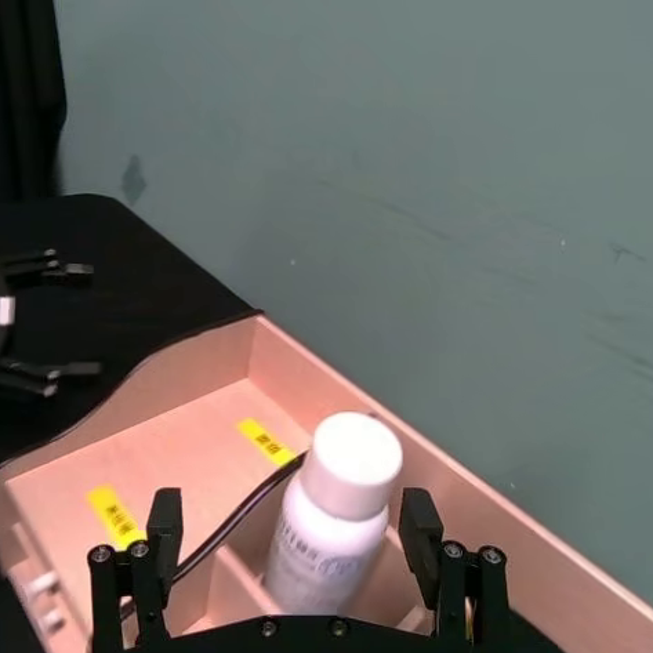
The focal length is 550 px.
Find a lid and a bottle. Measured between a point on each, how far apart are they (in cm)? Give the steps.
Lid: pixel (351, 468), depth ~ 19.7 cm
Bottle: pixel (333, 517), depth ~ 20.5 cm
Gap in the image plane ~ 2.1 cm
Depth gap = 20.5 - 19.7 = 0.8 cm
Total distance = sqrt(gap in the image plane**2 + depth gap**2) = sqrt(2.1**2 + 0.8**2) = 2.2 cm
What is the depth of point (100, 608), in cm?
12.0
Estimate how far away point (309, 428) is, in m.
0.357
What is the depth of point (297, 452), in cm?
34.3
